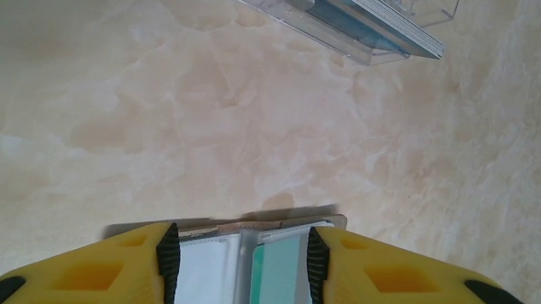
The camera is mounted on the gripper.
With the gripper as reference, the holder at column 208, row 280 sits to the left.
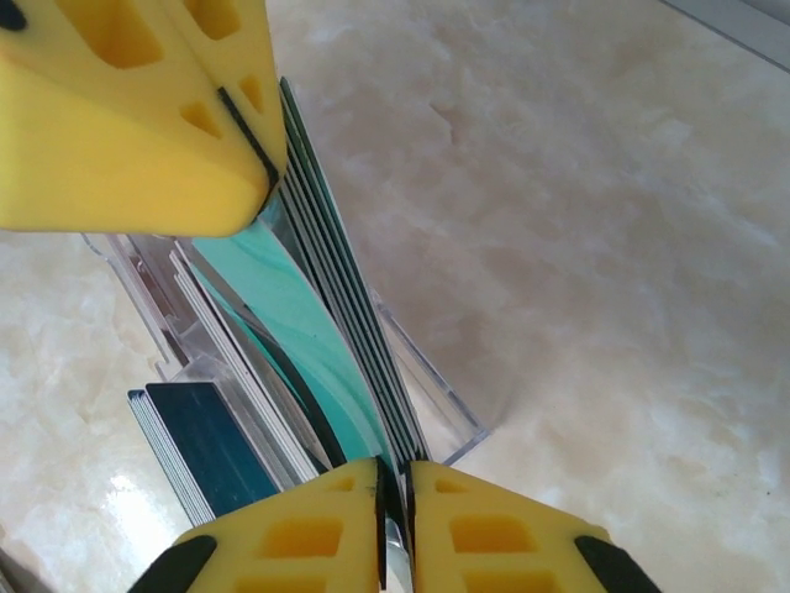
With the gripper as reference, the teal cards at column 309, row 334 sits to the left.
